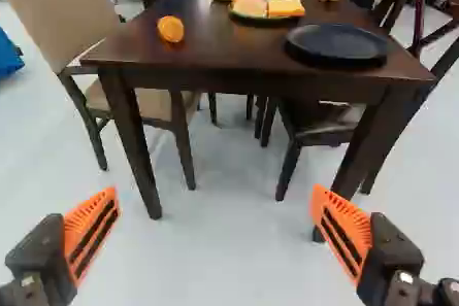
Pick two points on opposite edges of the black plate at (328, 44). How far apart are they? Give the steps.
Actual size ≈ 24.4 cm
Edges: (287, 42), (387, 47)
Apparent size = √((387 − 287)² + (47 − 42)²) = 100 px
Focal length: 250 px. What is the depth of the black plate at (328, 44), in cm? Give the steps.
Depth = focal length × actual size ÷ apparent size = 250 × 24.4 ÷ 100 = 61.0 cm
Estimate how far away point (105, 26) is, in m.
1.03
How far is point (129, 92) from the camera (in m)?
0.64
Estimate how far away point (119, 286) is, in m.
0.85
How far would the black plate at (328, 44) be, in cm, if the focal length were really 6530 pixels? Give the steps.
Depth = focal length × actual size ÷ apparent size = 6530 × 24.4 ÷ 100 = 1593.3 cm
